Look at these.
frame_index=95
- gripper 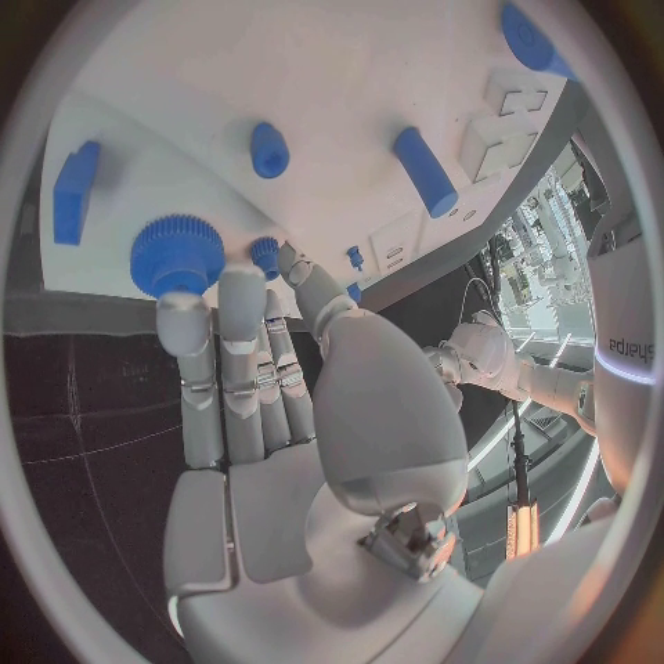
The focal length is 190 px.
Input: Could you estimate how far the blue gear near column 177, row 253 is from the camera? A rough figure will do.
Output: I'd estimate 8 centimeters.
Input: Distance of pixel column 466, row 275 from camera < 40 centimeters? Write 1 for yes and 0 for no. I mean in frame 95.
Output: 0
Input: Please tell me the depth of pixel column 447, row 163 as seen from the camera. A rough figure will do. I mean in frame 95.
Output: About 11 centimeters.
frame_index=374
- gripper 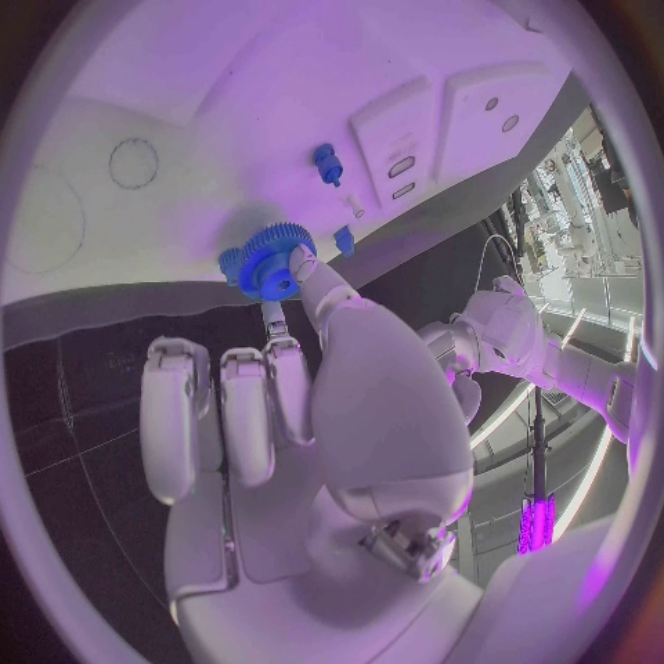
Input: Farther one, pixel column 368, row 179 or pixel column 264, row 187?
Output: That's pixel column 368, row 179.
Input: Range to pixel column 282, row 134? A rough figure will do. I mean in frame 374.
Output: 7 centimeters from the camera.
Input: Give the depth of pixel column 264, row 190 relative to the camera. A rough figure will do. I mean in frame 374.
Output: Around 11 centimeters.
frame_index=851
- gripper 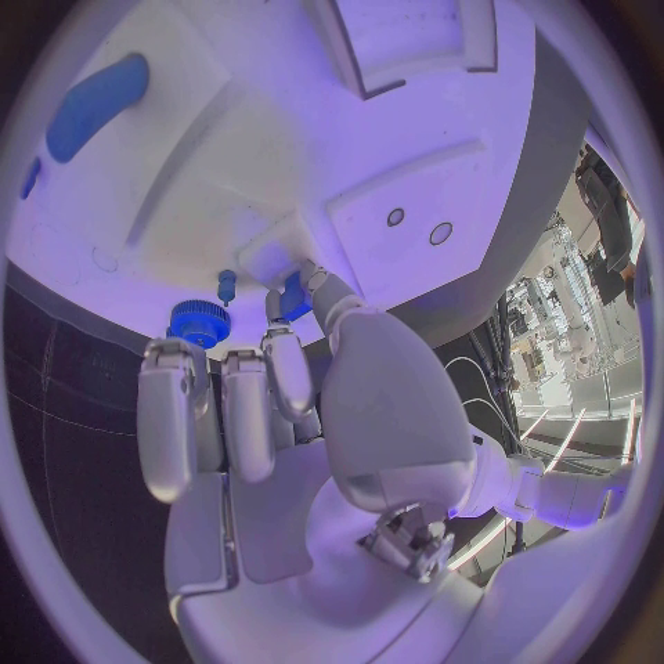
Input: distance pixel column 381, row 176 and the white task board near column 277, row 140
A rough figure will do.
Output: It comes to 6 centimeters.
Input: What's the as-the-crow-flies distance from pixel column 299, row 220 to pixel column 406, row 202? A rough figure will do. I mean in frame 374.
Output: I'd say 13 centimeters.
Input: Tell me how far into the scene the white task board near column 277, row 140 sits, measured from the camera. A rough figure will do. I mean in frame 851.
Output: About 7 centimeters from the camera.
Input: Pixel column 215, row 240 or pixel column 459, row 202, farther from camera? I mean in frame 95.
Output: I think pixel column 459, row 202.
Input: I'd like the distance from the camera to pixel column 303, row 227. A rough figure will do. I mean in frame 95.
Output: About 13 centimeters.
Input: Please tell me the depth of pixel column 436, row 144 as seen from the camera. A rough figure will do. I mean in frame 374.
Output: About 11 centimeters from the camera.
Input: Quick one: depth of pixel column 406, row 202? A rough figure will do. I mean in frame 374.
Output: Looks like 19 centimeters.
